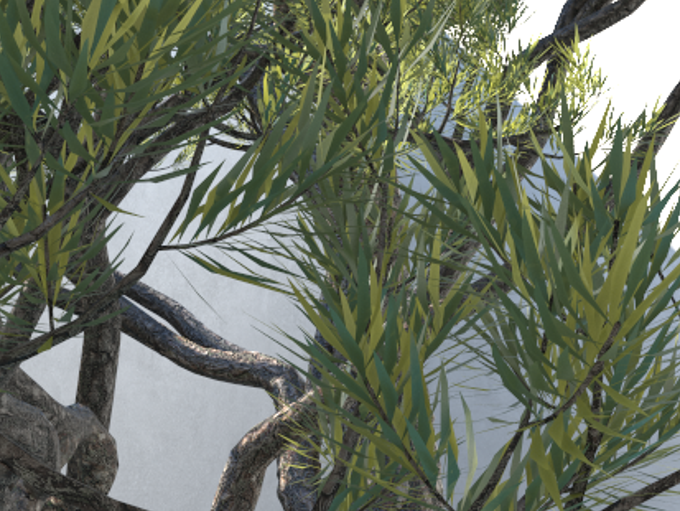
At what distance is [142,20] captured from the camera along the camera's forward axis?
0.81ft

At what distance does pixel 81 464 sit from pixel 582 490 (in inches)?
40.6

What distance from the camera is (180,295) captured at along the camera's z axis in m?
5.64

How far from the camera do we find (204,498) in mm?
5731

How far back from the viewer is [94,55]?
23 cm

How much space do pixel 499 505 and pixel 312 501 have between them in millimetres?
1738

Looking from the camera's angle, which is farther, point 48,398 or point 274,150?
point 48,398

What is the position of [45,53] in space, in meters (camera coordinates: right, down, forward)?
(-0.05, -0.03, 0.22)

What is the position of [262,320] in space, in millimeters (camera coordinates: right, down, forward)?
(-319, 267, 5974)

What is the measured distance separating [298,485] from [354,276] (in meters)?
1.70

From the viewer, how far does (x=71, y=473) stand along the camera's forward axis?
1341 mm

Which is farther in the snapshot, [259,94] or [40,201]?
[259,94]

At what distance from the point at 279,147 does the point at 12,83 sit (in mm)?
93

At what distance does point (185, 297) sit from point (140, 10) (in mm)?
5464

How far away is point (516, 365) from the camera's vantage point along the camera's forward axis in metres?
0.39

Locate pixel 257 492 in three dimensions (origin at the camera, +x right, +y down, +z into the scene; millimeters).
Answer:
(-97, 279, 1714)

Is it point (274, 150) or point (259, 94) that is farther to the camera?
point (259, 94)

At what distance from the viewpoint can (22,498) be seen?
0.96 meters

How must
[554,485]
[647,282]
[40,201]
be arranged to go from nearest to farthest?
[554,485], [40,201], [647,282]

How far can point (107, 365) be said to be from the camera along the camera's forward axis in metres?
1.24

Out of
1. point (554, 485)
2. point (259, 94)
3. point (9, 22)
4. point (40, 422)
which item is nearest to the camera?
point (9, 22)

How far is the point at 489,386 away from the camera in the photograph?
5850 mm

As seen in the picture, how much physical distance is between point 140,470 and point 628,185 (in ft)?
17.6
